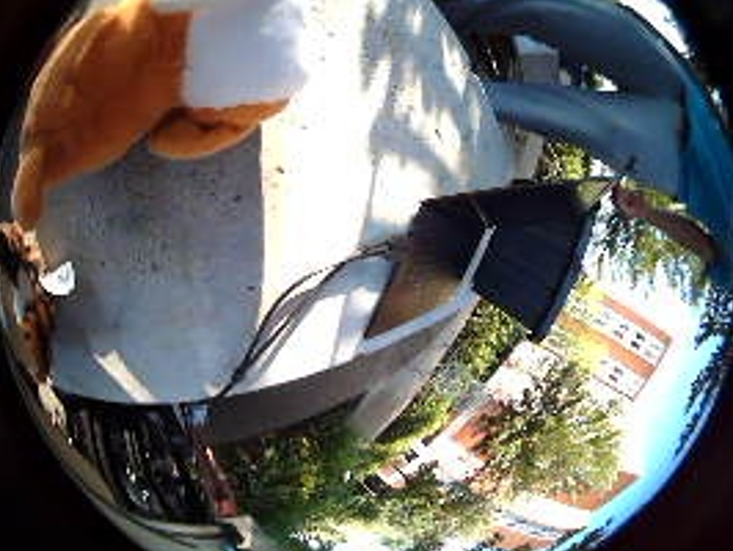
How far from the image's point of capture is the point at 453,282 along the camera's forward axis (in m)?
0.524

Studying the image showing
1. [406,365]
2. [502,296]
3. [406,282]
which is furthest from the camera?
[406,365]

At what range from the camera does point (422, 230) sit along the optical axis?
29.0 centimetres

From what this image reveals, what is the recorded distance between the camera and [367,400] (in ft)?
7.642

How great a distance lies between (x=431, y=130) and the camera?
221mm

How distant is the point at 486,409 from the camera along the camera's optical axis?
3.997 m

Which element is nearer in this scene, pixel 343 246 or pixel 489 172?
pixel 343 246

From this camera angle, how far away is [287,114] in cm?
11.7

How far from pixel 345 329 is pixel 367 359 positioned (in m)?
0.178

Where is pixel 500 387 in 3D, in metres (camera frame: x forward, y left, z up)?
(4.683, -3.500, -3.138)

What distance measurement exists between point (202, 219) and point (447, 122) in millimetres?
320

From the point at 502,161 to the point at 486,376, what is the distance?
5753 millimetres

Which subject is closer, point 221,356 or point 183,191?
point 183,191

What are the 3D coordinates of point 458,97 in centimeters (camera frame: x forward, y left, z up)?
(22.5, -14.5, 26.3)

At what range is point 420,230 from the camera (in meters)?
0.286

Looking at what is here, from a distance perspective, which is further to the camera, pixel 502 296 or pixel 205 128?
pixel 502 296

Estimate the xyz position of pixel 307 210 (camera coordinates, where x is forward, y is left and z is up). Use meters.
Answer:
(0.174, 0.053, 0.056)

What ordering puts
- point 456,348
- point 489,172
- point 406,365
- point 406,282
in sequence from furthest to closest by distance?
point 456,348 → point 406,365 → point 489,172 → point 406,282

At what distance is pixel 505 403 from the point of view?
437.3 cm

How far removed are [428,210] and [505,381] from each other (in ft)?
20.986

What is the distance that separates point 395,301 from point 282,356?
191mm

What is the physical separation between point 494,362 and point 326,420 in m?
4.524

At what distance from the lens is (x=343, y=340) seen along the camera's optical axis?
0.338 m
